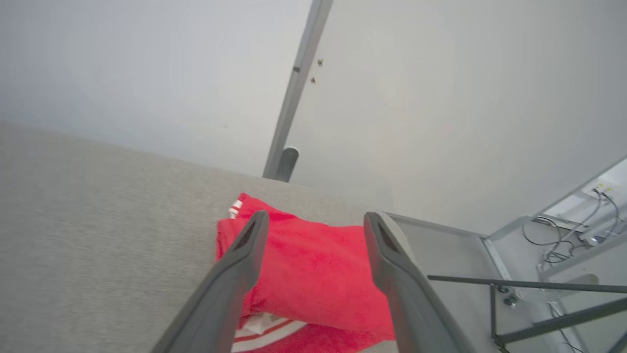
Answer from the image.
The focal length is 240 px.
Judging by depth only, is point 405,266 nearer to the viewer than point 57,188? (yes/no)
yes
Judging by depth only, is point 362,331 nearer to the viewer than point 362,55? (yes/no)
yes
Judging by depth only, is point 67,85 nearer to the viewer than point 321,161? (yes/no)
yes
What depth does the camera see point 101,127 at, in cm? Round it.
~48 cm
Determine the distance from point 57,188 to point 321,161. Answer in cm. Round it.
~52 cm
